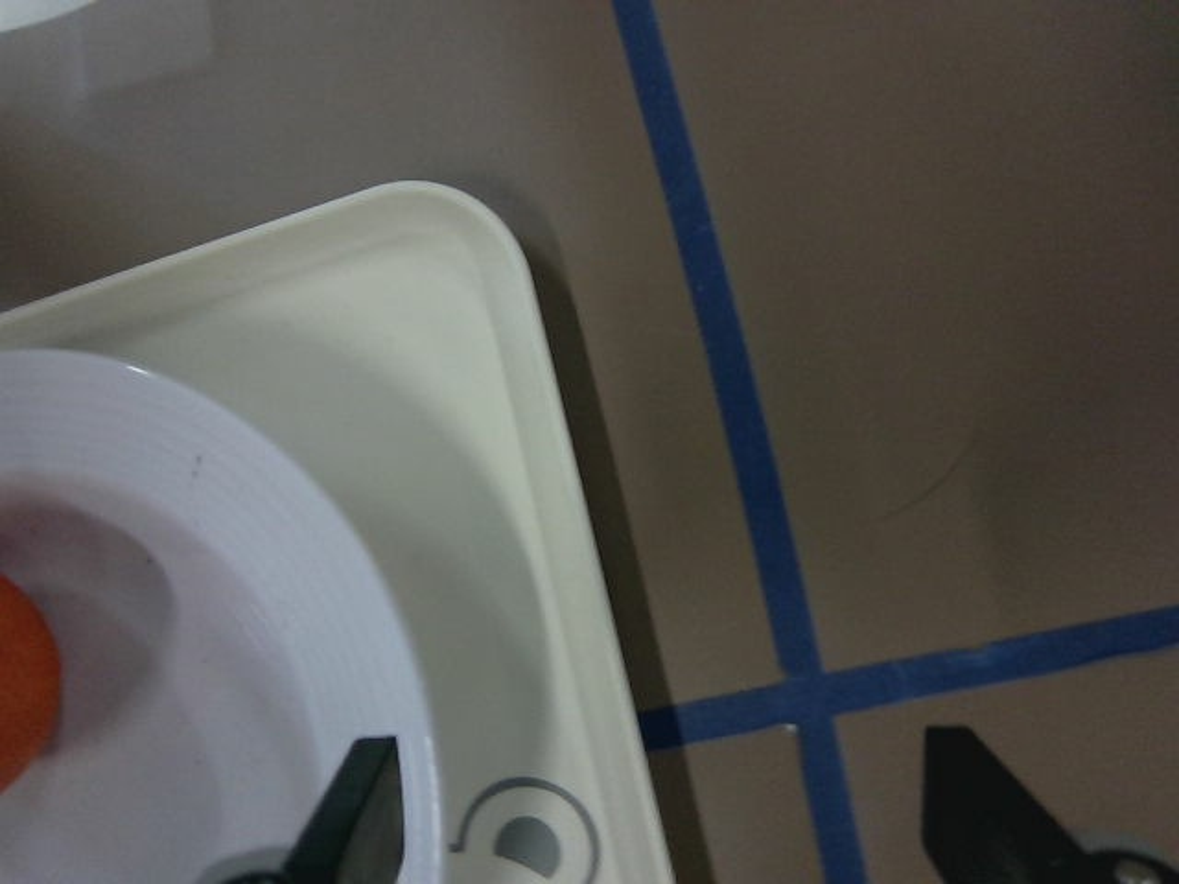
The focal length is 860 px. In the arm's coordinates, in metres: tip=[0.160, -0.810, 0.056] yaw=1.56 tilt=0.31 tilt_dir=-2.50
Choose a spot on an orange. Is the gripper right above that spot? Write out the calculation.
Orange: pixel (30, 662)
Going straight down, the gripper lands at: (682, 705)
Offset right in the image ≈ -0.171 m
Offset up in the image ≈ 0.011 m
Image right, in the arm's axes = (cos(yaw), sin(yaw)) = (cos(1.56), sin(1.56)) = (0.011, 1.000)
Image up, in the arm's axes = (-sin(yaw), cos(yaw)) = (-1.000, 0.011)
Move = offset right × image right + offset up × image up = -0.171 × (0.011, 1.000) + 0.011 × (-1.000, 0.011) = (-0.013, -0.171) m
Goal = tip + move = (0.160, -0.810) + (-0.013, -0.171) = (0.147, -0.981) m
Distance to move = √((-0.013)² + (-0.171)²) = 0.171 m
Lined up (within 0.02 m)? 0.171 ≥ 0.02, so no
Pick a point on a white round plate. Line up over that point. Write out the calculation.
White round plate: pixel (223, 616)
Going straight down, the gripper lands at: (682, 705)
Offset right in the image ≈ -0.119 m
Offset up in the image ≈ 0.023 m
Image right, in the arm's axes = (cos(yaw), sin(yaw)) = (cos(1.56), sin(1.56)) = (0.011, 1.000)
Image up, in the arm's axes = (-sin(yaw), cos(yaw)) = (-1.000, 0.011)
Move = offset right × image right + offset up × image up = -0.119 × (0.011, 1.000) + 0.023 × (-1.000, 0.011) = (-0.024, -0.119) m
Goal = tip + move = (0.160, -0.810) + (-0.024, -0.119) = (0.136, -0.929) m
Distance to move = √((-0.024)² + (-0.119)²) = 0.121 m
Lined up before the move (within 0.02 m)? 0.121 ≥ 0.02, so no
